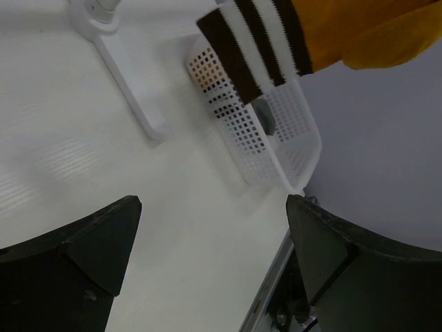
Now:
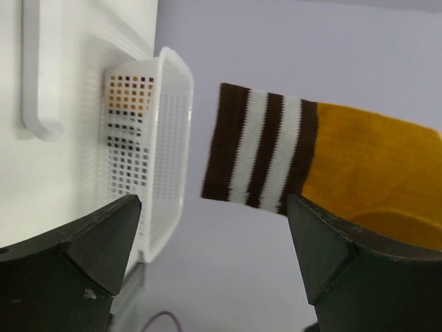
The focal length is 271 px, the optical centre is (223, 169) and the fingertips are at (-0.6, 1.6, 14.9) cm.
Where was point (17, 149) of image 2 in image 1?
[155, 155]
